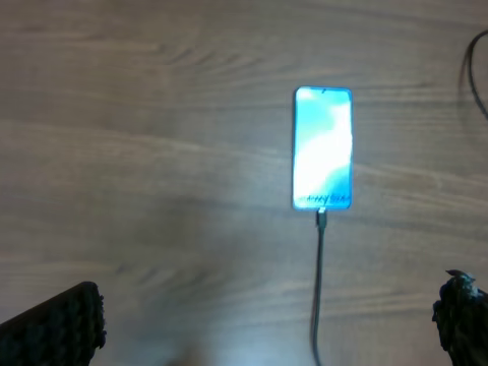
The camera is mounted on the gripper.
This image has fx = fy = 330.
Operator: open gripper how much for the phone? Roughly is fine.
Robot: 8 cm
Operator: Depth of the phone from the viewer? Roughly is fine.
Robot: 43 cm
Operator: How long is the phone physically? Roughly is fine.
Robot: 16 cm
